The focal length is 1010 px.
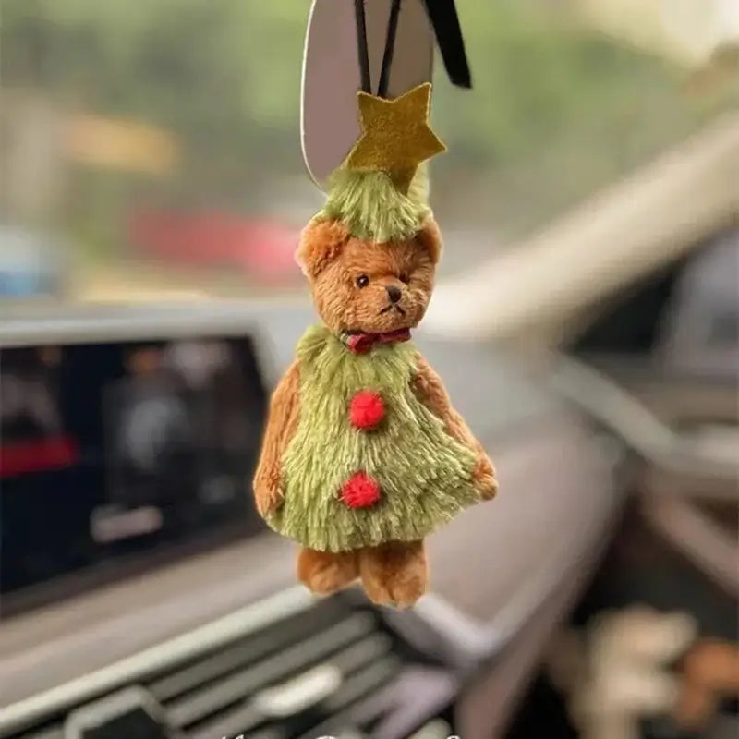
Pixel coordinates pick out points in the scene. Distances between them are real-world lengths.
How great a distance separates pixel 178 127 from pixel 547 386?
604 mm

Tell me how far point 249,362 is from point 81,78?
294 mm

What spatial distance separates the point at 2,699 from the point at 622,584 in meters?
0.83

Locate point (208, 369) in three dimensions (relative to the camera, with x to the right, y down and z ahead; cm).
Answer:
(-13, 0, 81)

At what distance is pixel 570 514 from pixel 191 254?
1.59 ft

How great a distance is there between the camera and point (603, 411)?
1317 mm

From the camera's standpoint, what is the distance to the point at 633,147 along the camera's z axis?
116 cm

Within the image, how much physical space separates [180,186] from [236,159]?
0.06 metres

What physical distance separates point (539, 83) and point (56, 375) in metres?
0.62

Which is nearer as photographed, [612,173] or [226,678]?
[226,678]

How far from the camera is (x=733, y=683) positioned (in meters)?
1.09

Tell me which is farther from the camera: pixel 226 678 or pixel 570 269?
pixel 570 269

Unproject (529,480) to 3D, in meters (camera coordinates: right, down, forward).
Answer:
(0.16, 0.11, 1.00)

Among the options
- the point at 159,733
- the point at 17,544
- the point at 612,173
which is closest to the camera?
the point at 159,733

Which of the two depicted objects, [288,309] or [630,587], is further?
[630,587]

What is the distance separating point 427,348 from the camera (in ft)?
1.49

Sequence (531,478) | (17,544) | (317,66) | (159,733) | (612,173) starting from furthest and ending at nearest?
(612,173)
(531,478)
(17,544)
(159,733)
(317,66)

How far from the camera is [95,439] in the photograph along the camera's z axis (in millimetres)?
729

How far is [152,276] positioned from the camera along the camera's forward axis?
0.90 meters

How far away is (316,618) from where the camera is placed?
70cm

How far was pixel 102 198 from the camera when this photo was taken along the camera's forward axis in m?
0.91

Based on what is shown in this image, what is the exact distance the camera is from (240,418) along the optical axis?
0.81m

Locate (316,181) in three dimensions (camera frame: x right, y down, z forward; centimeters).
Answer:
(-2, -6, 33)
